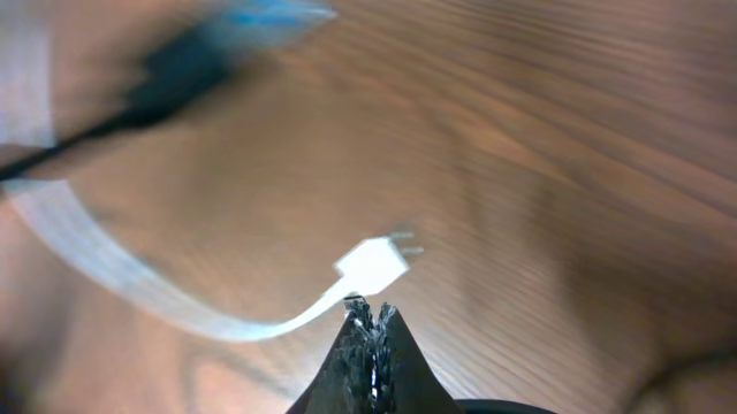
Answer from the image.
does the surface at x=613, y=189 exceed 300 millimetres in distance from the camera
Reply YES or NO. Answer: NO
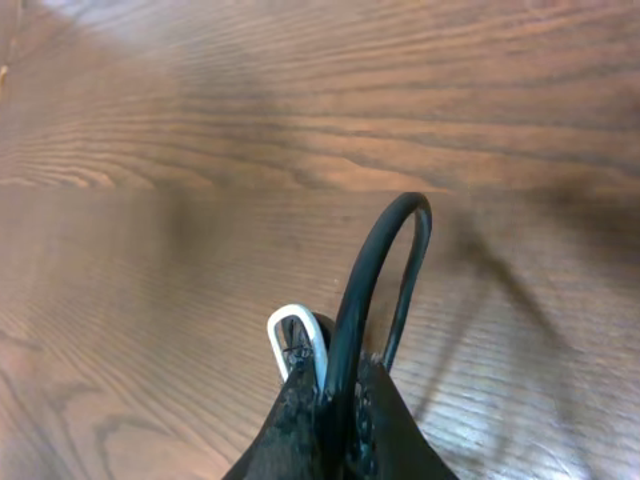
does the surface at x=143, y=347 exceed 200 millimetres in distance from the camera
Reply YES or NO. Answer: YES
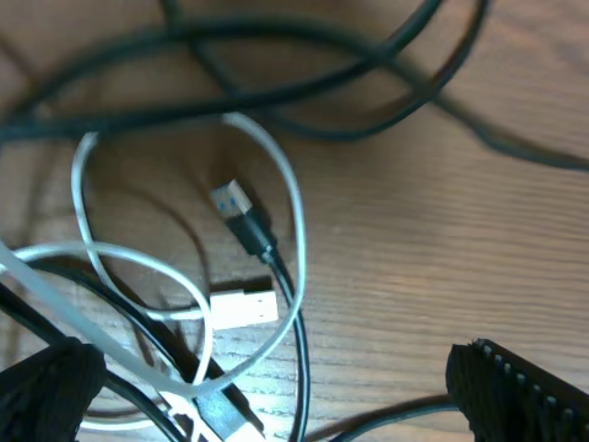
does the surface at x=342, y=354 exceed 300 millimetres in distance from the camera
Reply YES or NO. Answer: NO
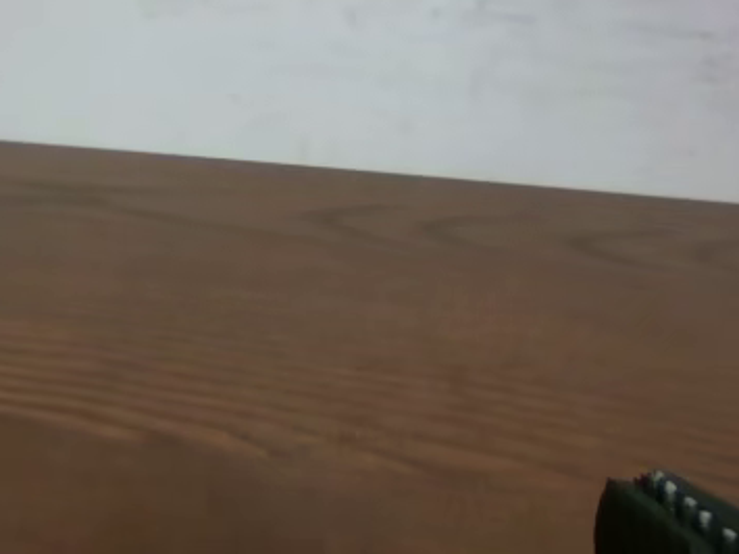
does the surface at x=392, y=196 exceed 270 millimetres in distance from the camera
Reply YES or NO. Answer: YES
